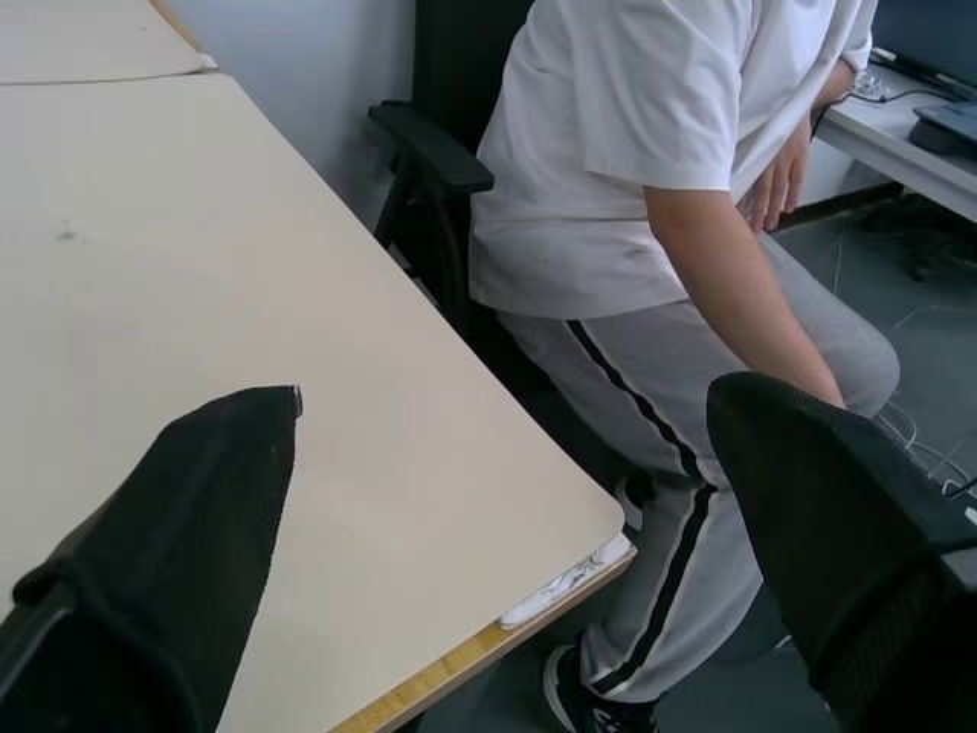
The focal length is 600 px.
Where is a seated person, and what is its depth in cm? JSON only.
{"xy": [672, 229], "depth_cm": 57.2}
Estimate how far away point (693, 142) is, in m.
0.539
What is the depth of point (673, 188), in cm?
55.6
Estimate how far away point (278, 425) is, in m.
0.093
